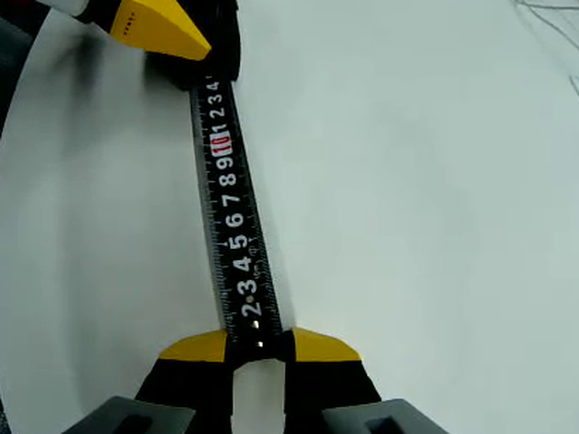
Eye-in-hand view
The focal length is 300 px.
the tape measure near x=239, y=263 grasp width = 2.2 centimeters
